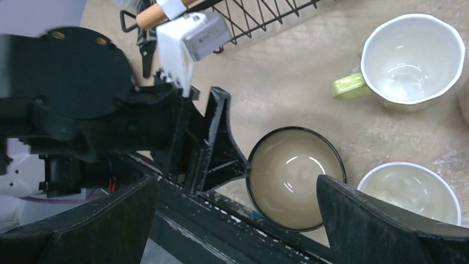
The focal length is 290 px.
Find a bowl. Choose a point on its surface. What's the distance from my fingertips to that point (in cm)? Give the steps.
Where the fingertips would meet: at (235, 180), depth ≈ 14.6 cm
Bowl: at (293, 156), depth ≈ 39.9 cm
Forward = object depth − fingertip depth = 39.9 − 14.6 = 25.3 cm
Right of the fingertips ≈ 7.7 cm
Down from the fingertips ≈ 2.8 cm
Total distance = √(forward² + right² + down²) = √(25.3² + 7.7² + 2.8²) = 26.6 cm
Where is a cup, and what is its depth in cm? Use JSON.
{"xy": [414, 49], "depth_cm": 27.8}
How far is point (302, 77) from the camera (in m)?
0.418
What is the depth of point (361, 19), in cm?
38.9
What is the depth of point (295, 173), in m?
0.397
